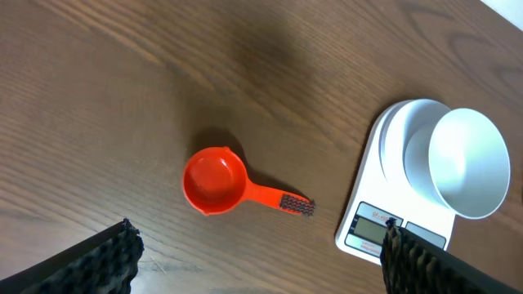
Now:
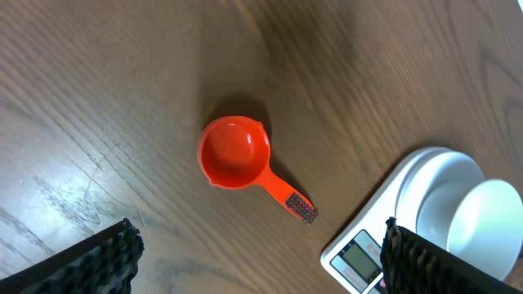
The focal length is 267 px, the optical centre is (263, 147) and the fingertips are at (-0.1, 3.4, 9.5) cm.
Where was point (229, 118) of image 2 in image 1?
[197, 154]
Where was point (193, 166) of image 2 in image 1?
[186, 205]
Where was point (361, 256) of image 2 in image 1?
[371, 226]
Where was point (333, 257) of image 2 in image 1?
[346, 237]
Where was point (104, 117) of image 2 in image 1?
[97, 194]
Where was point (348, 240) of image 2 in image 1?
[352, 216]
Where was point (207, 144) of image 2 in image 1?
[189, 182]
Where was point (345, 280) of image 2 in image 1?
[366, 254]
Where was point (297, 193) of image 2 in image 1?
[287, 193]
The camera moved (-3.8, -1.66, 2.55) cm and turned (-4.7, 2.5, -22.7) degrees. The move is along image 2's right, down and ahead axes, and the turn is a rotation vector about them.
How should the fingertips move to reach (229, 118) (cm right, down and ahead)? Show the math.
In image 1: (197, 154)
Lens distortion: small
Without the rotation = (197, 154) rotated by (4.7, -2.5, 22.7) degrees = (191, 104)
Parallax in x = 191 - 229 = -38 px
Pixels from centre = 191 - 263 = -72 px
Depth = (focal length * move right - pixels from centre * move ahead) / parallax = (267 * (-3.8) - (-72) * 2.55) / (-38) = (-1014.6 - (-183.6)) / (-38) = -831 / (-38) = 21.9 cm
Right of the camera = (x - centre x) * depth / focal length = (229 - 263) * 21.9 / 267 = -2.8 cm
Down from the camera = (y - centre y) * depth / focal length = (118 - 147) * 21.9 / 267 = -2.4 cm
From the fingertips = (right, down, depth) - fingertips = (-2.8, -2.4, 21.9) - (-0.1, 3.4, 9.5) = (-2.7, -5.8, 12.4) cm
Between the fingers? no
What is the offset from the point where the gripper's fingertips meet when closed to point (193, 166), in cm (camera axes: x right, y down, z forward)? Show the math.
In image 1: (186, 205)
Lens distortion: small
Without the rotation = (186, 205) rotated by (4.7, -2.5, 22.7) degrees = (162, 147)
Parallax in x = 162 - 193 = -31 px
Pixels from centre = 162 - 263 = -101 px
Depth = (focal length * move right - pixels from centre * move ahead) / parallax = (267 * (-3.8) - (-101) * 2.55) / (-31) = (-1014.6 - (-257.55)) / (-31) = -757.05 / (-31) = 24.4 cm
Right of the camera = (x - centre x) * depth / focal length = (193 - 263) * 24.4 / 267 = -6.4 cm
Down from the camera = (y - centre y) * depth / focal length = (166 - 147) * 24.4 / 267 = 1.7 cm
From the fingertips = (right, down, depth) - fingertips = (-6.4, 1.7, 24.4) - (-0.1, 3.4, 9.5) = (-6.3, -1.7, 14.9) cm
Between the fingers? no
